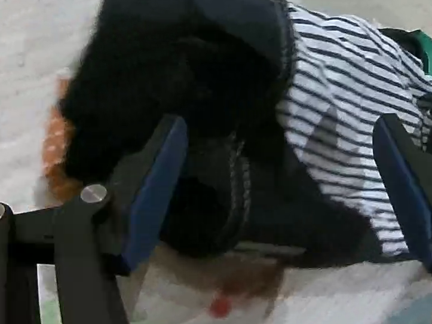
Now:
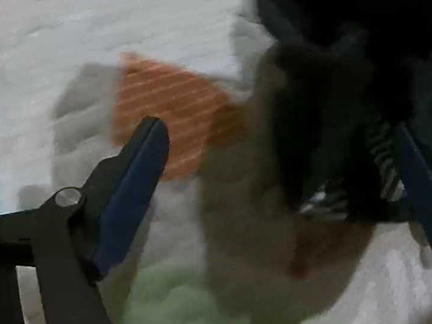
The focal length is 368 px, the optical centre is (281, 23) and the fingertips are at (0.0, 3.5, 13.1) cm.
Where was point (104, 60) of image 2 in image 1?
[38, 87]
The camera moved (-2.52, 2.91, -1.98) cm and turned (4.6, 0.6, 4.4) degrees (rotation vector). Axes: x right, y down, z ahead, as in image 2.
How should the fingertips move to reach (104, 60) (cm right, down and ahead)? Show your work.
Same point in image 1: (38, 87)
Lens distortion: too large to triangulate
Depth by eye: about 14.4 cm
Right of the camera: about -7.6 cm
Down from the camera: about 1.6 cm
From the fingertips = (right, down, depth) - fingertips = (-7.6, 1.6, 14.4) - (0.0, 3.5, 13.1) = (-7.6, -1.9, 1.3) cm
Between the fingers? no
